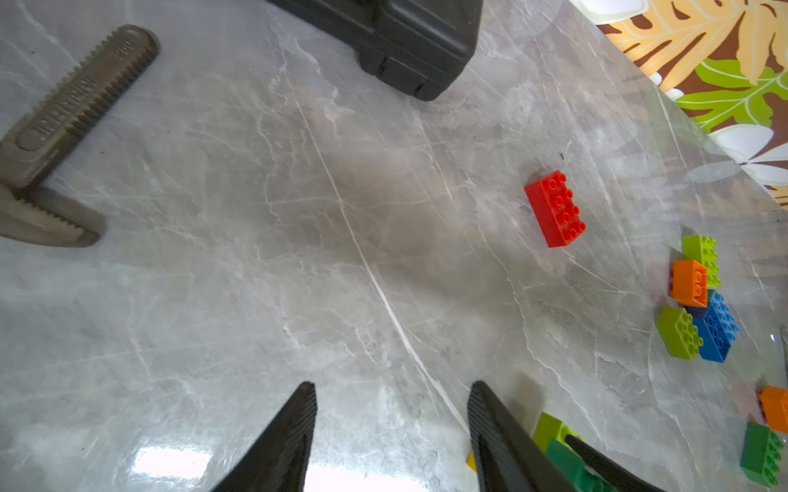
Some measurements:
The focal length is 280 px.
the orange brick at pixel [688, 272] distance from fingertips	44.4 centimeters.
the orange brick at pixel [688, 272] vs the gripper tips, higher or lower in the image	Higher.
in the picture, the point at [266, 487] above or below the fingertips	Below.
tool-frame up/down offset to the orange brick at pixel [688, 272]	Down by 9.8 centimeters.
